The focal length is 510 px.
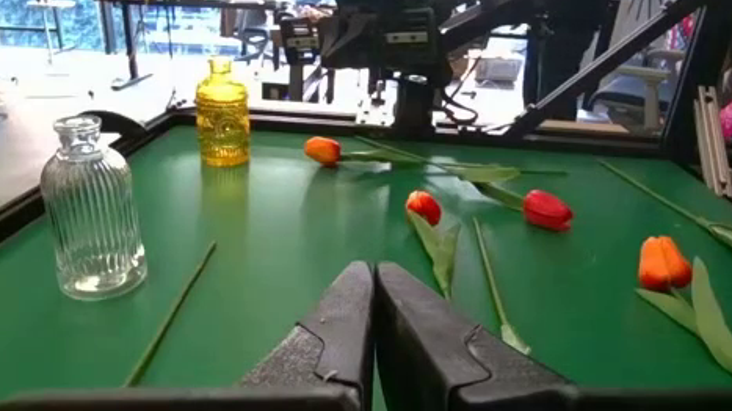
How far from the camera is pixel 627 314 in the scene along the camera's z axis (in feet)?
1.31

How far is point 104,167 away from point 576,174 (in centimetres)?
55.1

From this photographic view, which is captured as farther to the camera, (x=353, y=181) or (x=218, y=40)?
(x=218, y=40)

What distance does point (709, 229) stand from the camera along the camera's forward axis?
53.8cm

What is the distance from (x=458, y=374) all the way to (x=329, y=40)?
1.780ft

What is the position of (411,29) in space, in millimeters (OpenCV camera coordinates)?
(48, -192, 554)

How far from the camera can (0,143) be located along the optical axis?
2900 mm

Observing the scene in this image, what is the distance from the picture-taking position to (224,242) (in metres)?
0.45

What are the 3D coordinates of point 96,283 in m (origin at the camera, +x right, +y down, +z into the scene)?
(-0.196, 0.056, 0.354)

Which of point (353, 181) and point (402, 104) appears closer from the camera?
point (353, 181)

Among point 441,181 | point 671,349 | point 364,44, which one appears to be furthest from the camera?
point 441,181

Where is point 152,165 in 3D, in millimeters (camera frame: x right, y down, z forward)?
(-260, -49, 599)

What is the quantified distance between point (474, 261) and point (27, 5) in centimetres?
545.9

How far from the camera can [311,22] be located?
0.58m

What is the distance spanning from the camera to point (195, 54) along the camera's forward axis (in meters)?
4.56

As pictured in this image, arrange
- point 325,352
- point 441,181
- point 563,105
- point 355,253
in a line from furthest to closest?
point 563,105
point 441,181
point 355,253
point 325,352

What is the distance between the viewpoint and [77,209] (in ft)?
1.09

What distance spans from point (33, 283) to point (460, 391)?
1.353ft

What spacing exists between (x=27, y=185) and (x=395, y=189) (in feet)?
8.34

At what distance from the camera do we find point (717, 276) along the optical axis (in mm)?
462

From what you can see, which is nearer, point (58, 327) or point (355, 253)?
point (58, 327)

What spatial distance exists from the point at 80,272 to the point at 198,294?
8.5 centimetres

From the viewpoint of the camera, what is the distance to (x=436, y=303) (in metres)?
0.08
